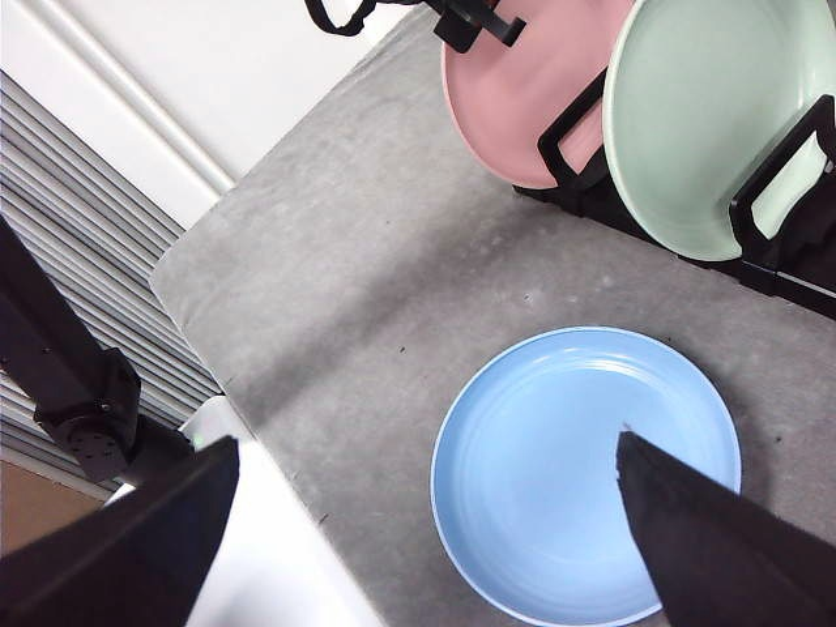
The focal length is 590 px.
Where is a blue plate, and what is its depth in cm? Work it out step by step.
Pixel: (562, 485)
Edge pixels: (491, 602), (664, 345)
Apparent size = √((664 − 491)² + (602 − 345)²) = 310 px
Actual size ≈ 19.6 cm
Depth = focal length × actual size ÷ apparent size = 590 × 19.6 ÷ 310 = 37.3 cm
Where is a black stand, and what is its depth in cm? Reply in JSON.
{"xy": [79, 393], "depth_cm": 46.7}
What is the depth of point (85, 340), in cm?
47.5
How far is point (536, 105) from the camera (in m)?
0.527
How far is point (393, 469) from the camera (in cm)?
47.0
